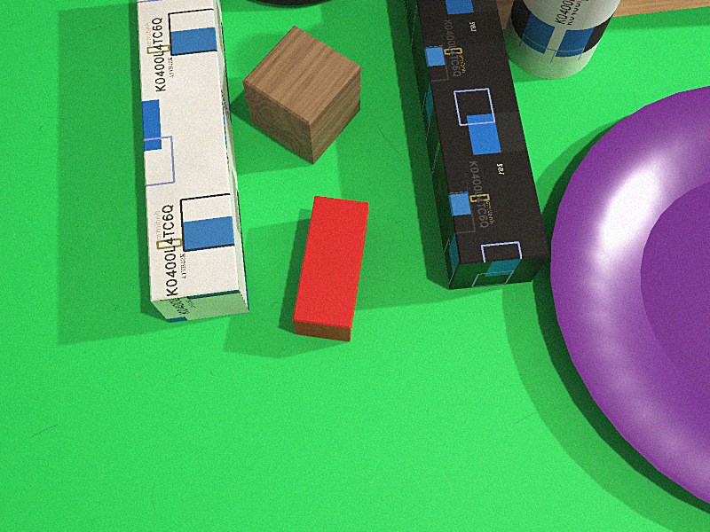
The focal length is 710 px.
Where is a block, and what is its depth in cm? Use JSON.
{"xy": [303, 94], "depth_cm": 35.8}
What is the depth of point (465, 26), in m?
0.377
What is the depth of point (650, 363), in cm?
34.8
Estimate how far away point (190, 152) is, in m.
0.352
